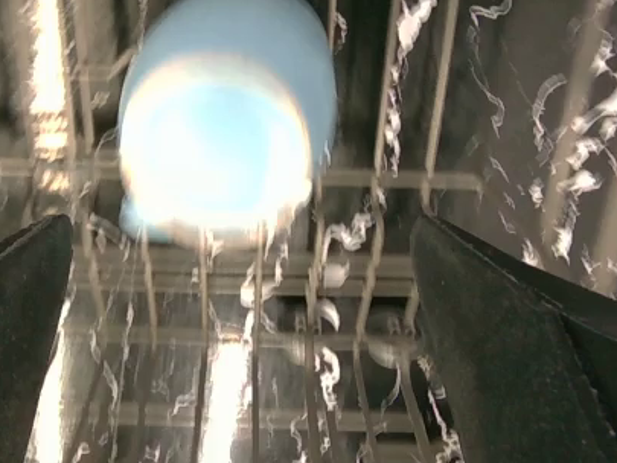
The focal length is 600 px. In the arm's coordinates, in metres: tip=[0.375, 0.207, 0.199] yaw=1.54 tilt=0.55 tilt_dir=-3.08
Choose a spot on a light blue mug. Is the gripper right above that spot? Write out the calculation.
Light blue mug: at (229, 89)
Where the gripper would land: (247, 182)
Offset right in the image ≈ -0.005 m
Offset up in the image ≈ 0.029 m
Image right, in the arm's axes = (cos(yaw), sin(yaw)) = (cos(1.54), sin(1.54)) = (0.031, 1.000)
Image up, in the arm's axes = (-sin(yaw), cos(yaw)) = (-1.000, 0.031)
Move = offset right × image right + offset up × image up = -0.005 × (0.031, 1.000) + 0.029 × (-1.000, 0.031) = (-0.029, -0.004) m
Goal = tip + move = (0.375, 0.207) + (-0.029, -0.004) = (0.346, 0.203) m
Distance to move = √((-0.029)² + (-0.004)²) = 0.029 m
Lined up (within 0.02 m)? 0.029 ≥ 0.02, so no
